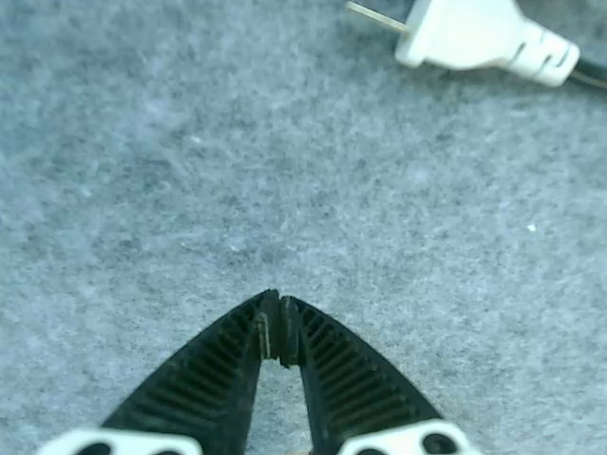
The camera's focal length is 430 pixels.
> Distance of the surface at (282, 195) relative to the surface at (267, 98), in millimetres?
26 millimetres
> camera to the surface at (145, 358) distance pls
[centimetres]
14.4 centimetres
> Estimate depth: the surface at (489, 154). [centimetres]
11.2 centimetres
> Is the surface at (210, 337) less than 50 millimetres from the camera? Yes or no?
no
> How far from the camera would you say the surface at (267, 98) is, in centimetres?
10.5 centimetres
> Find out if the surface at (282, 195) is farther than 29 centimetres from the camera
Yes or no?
no
